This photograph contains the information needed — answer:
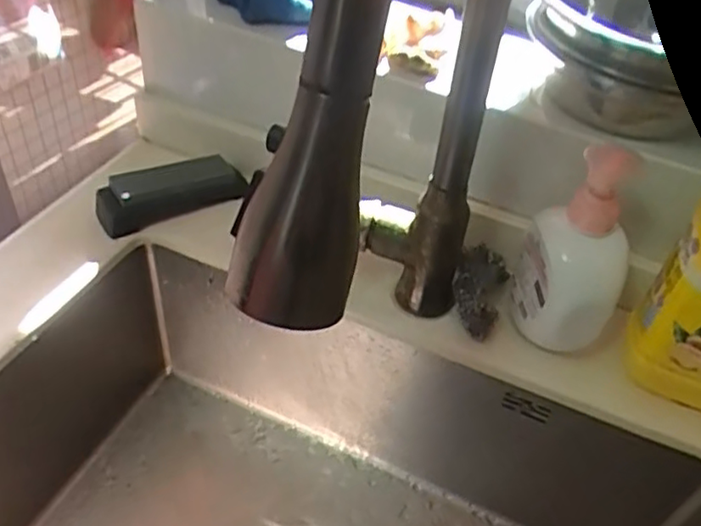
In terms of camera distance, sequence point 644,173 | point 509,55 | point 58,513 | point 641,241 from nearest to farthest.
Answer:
point 644,173 → point 641,241 → point 58,513 → point 509,55

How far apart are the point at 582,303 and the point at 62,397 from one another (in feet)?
1.64

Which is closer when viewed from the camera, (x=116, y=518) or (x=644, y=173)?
(x=644, y=173)

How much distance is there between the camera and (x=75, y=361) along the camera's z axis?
2.104 ft

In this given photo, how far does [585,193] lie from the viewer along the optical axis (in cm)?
47.4

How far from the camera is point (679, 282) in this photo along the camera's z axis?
45.0 cm

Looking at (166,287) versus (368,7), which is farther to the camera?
(166,287)

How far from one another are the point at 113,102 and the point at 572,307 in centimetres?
228.6

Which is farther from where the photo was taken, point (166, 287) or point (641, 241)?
point (166, 287)

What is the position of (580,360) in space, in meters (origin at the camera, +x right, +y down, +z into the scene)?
(0.195, 0.082, 0.555)

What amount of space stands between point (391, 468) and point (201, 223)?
0.32m

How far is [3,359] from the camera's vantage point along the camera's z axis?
19.90 inches

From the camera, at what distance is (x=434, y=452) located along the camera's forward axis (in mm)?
694

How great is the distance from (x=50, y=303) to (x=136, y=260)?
10.7 cm

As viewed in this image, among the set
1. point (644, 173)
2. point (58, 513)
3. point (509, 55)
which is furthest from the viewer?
point (509, 55)

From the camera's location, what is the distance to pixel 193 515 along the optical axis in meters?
0.64

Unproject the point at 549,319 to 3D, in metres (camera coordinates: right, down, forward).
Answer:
(0.152, 0.043, 0.503)

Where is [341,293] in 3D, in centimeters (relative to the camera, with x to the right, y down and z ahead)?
(-0.4, 1.2, 27.1)

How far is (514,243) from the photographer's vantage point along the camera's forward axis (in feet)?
1.87

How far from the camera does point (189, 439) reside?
0.70 m

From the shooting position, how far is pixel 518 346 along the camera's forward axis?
554mm

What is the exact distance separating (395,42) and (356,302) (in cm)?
23.6

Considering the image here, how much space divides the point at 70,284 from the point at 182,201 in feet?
0.43
